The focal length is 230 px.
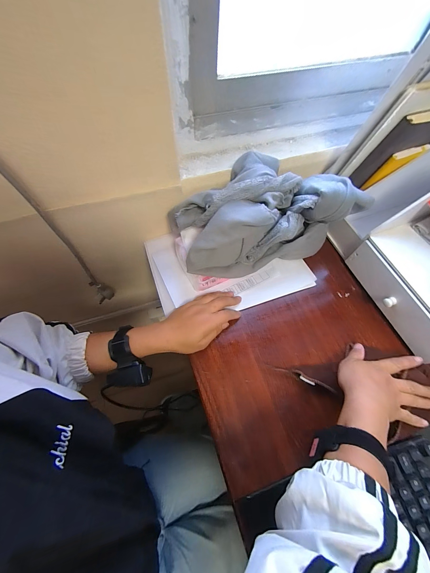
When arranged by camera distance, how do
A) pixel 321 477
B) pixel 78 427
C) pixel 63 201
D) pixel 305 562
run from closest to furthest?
pixel 305 562 < pixel 321 477 < pixel 78 427 < pixel 63 201

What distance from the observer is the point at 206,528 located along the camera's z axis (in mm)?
480

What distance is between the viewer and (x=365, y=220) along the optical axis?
0.537m

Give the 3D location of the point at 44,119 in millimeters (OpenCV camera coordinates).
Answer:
(-194, -190, 265)

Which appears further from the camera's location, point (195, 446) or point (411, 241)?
point (195, 446)

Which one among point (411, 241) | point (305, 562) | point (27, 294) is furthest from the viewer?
point (27, 294)

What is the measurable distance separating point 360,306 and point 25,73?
0.573 m

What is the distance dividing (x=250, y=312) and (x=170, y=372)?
818 millimetres

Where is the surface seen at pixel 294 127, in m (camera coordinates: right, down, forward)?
(0.159, -0.318, 0.465)

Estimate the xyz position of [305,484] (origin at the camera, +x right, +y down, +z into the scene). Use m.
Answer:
(0.085, 0.186, 0.219)

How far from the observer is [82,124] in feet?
0.917

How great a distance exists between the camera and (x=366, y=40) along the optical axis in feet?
1.985

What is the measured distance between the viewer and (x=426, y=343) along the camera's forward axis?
37.4 cm

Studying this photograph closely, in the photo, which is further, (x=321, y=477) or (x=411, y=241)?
(x=411, y=241)

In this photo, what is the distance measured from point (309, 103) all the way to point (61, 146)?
430mm

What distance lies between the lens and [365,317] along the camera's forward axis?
0.440 metres

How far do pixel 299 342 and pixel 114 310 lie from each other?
21.44 inches

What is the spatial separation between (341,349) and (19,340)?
0.497m

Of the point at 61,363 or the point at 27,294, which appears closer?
the point at 61,363

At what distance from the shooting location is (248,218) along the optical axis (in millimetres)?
346

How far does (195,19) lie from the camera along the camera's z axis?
289mm

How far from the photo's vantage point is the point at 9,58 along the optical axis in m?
0.216

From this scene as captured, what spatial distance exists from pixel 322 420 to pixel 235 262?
11.14 inches
